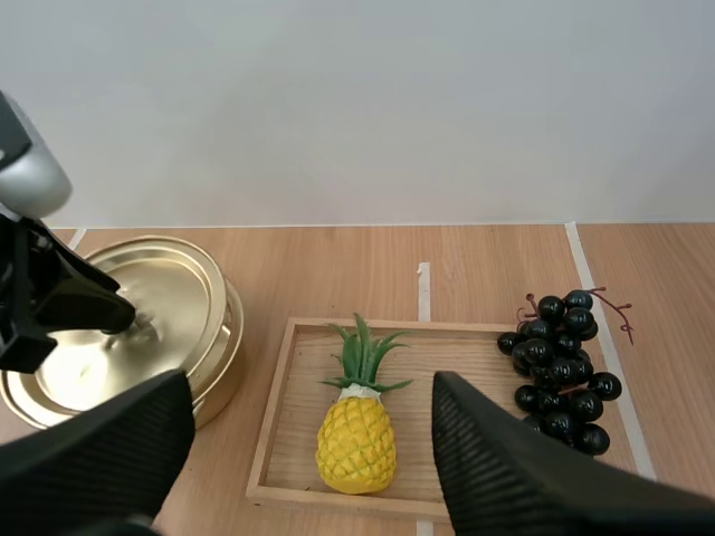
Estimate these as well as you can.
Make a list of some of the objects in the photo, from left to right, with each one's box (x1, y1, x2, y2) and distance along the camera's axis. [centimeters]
gold metal pot: [0, 237, 244, 429], 34.1 cm
wooden tray: [247, 318, 525, 521], 34.4 cm
yellow toy pineapple: [316, 314, 411, 495], 29.2 cm
black grape bunch: [497, 287, 633, 457], 31.6 cm

